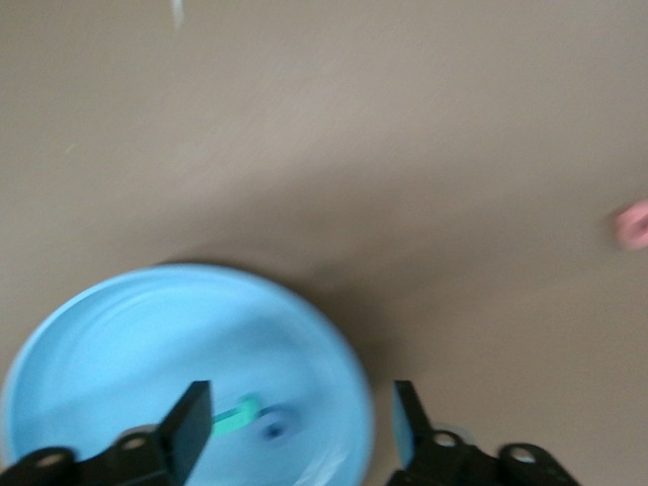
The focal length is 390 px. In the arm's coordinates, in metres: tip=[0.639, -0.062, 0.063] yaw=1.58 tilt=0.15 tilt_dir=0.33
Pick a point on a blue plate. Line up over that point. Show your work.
Blue plate: at (100, 334)
Where the gripper would land: (303, 338)
Gap right in the picture ≈ -0.112 m
Gap up in the picture ≈ 0.004 m
Picture right, in the arm's axes = (cos(yaw), sin(yaw)) = (cos(1.58), sin(1.58)) = (-0.009, 1.000)
Picture up, in the arm's axes = (-sin(yaw), cos(yaw)) = (-1.000, -0.009)
Move = gap right × picture right + gap up × picture up = -0.112 × (-0.009, 1.000) + 0.004 × (-1.000, -0.009) = (-0.003, -0.112) m
New position = tip + move = (0.639, -0.062) + (-0.003, -0.112) = (0.636, -0.174) m
Length of the move = √((-0.003)² + (-0.112)²) = 0.112 m
Lined up already (within 0.02 m)? 0.112 ≥ 0.02, so no
